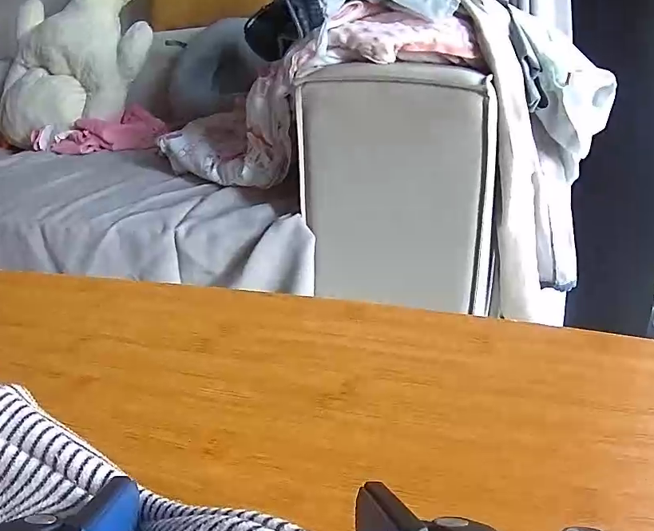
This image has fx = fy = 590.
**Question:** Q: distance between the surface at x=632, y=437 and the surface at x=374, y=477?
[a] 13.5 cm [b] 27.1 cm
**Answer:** a

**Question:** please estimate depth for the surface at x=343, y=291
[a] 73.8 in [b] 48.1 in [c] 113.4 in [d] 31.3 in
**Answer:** d

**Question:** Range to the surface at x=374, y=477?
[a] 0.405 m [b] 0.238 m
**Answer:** b

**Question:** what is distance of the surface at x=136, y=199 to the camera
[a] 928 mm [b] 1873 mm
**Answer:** a

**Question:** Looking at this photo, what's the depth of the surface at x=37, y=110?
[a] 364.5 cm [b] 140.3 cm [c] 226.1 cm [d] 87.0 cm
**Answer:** b

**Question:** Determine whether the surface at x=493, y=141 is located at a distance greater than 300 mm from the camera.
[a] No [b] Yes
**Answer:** b

